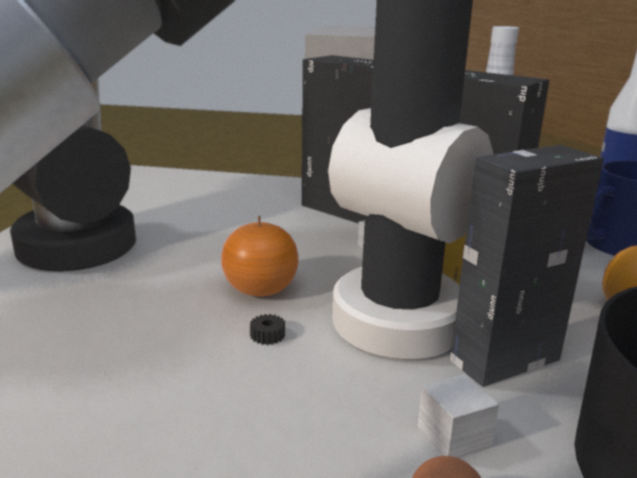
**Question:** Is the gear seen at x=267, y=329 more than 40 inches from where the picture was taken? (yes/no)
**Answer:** no

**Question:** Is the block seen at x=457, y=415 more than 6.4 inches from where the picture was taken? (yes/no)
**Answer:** yes

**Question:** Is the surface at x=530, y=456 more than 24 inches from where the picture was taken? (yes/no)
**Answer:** no

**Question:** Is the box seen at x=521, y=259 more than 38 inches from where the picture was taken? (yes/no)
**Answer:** no

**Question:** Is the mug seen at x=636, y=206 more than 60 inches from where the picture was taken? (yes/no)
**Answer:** no

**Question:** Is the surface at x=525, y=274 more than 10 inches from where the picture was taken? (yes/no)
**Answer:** yes

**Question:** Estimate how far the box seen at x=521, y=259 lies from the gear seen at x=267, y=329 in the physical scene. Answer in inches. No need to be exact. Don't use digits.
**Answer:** eight inches

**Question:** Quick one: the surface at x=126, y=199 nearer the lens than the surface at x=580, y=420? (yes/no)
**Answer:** no

